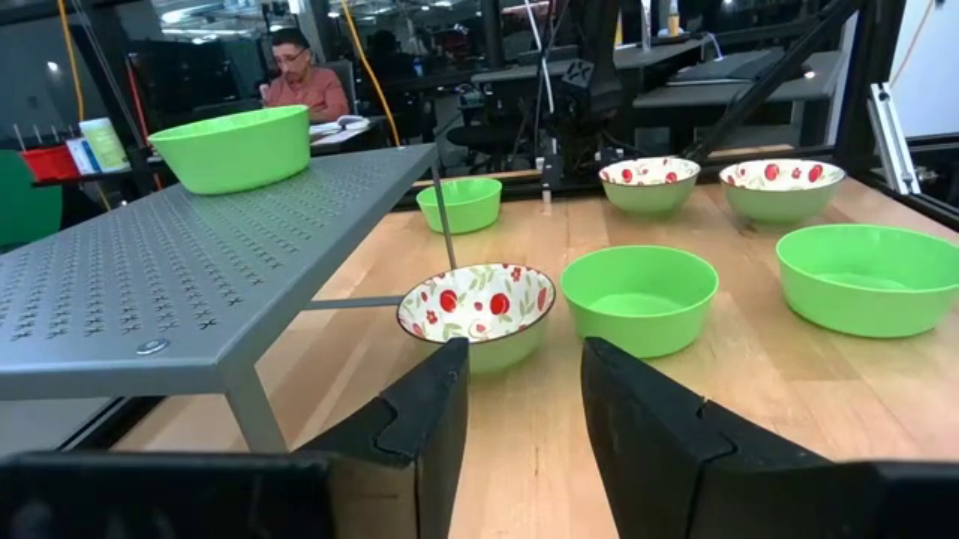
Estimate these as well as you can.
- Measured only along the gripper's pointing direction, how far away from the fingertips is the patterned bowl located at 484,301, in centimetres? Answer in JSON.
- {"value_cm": 30}
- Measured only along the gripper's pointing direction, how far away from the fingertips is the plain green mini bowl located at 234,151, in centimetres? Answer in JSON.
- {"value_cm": 26}
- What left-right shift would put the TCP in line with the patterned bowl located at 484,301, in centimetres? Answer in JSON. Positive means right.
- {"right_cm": -1}
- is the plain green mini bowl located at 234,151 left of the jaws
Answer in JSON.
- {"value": true}
